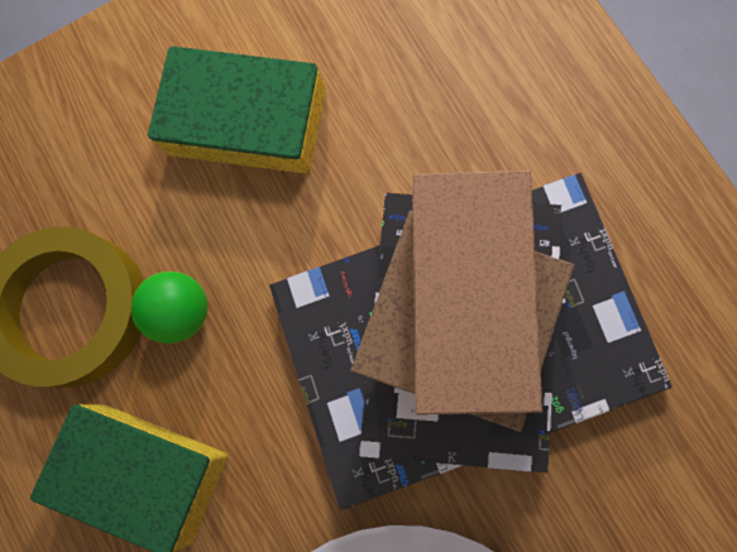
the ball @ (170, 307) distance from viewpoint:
470 mm.
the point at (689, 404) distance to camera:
457 mm.
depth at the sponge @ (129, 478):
459 mm.
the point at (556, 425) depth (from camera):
449 mm.
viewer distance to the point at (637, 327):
453 mm.
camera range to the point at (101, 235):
537 mm.
